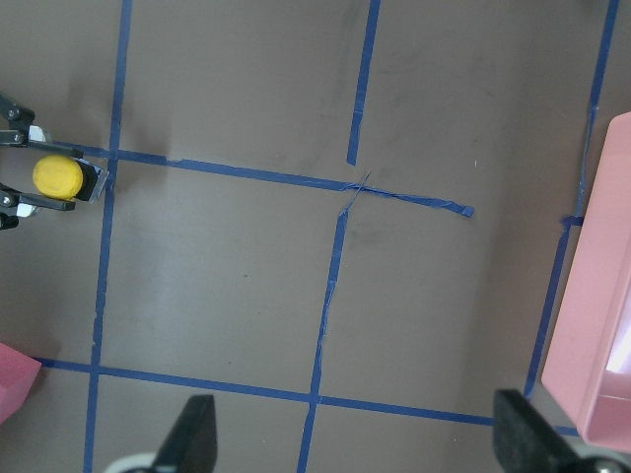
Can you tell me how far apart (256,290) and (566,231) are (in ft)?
1.09

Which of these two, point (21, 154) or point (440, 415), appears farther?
point (440, 415)

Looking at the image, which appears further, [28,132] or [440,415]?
[440,415]

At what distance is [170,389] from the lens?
505mm

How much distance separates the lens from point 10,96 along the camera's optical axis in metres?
0.46

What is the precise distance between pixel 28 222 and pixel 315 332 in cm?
32.3

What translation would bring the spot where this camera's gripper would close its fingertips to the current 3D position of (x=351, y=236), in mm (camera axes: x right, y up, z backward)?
(24, 60, -320)

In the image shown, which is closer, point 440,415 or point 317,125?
point 317,125

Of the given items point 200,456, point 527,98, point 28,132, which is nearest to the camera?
point 200,456

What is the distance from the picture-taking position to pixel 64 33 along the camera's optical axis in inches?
17.71

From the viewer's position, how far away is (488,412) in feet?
1.67

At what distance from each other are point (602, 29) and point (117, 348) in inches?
23.62

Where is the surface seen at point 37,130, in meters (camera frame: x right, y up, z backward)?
(-0.231, 0.089, -0.379)

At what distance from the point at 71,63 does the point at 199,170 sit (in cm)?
16.3

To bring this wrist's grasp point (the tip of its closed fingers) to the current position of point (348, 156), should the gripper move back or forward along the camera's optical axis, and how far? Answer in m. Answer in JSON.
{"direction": "forward", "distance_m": 0.308}

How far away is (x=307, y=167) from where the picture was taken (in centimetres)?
47.0

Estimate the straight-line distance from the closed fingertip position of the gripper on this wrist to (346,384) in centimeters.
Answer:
36.0

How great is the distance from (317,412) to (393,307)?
0.14 m

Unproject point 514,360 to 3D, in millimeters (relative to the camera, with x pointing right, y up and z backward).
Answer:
(216, -134, -500)

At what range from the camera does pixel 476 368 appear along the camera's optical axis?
0.50m

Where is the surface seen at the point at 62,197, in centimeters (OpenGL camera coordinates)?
(-22.1, 3.5, -39.8)

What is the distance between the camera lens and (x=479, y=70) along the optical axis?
0.46 metres

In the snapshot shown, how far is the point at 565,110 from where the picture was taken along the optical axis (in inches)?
18.19

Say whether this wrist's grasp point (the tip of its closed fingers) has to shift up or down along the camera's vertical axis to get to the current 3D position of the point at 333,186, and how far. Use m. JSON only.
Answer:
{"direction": "up", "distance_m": 0.111}

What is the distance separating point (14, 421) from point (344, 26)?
557mm

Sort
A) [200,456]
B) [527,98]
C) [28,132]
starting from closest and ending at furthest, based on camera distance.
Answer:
1. [200,456]
2. [28,132]
3. [527,98]

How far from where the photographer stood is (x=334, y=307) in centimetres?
49.1
